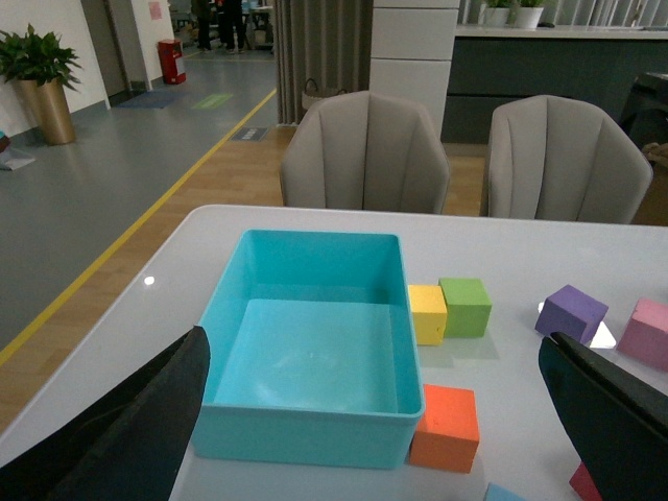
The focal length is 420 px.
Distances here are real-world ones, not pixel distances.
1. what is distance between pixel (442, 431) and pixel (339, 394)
Straight line: 0.145 m.
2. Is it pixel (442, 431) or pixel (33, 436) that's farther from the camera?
pixel (33, 436)
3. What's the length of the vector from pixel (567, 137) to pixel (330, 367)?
Close to 0.824 m.
